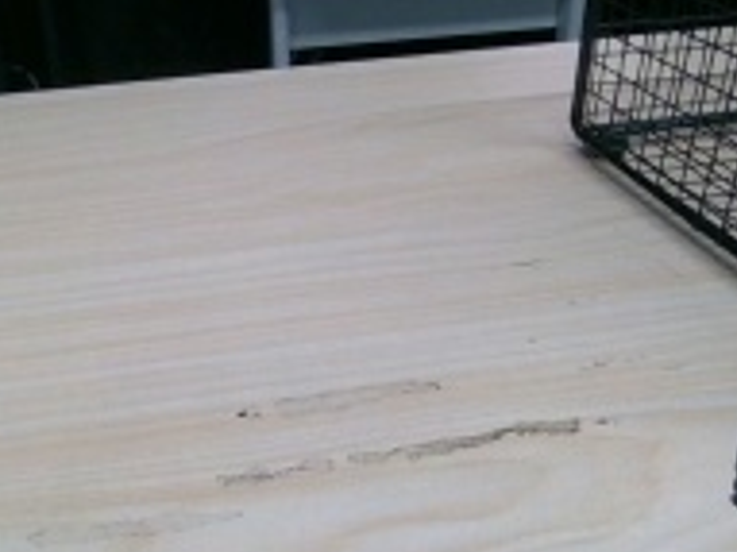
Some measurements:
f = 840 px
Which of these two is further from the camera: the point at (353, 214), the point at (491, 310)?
The point at (353, 214)
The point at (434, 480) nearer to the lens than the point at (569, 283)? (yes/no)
Yes
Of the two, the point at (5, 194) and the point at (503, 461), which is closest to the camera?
The point at (503, 461)
